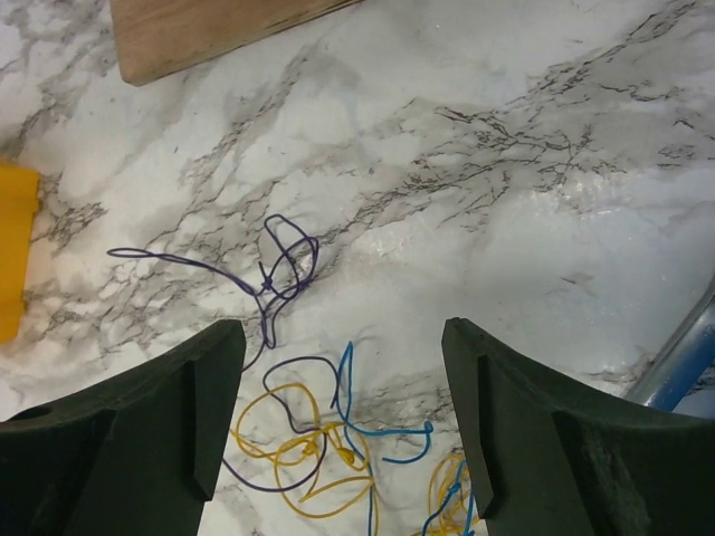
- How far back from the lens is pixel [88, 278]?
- 0.342 m
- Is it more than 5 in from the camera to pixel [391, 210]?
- Yep
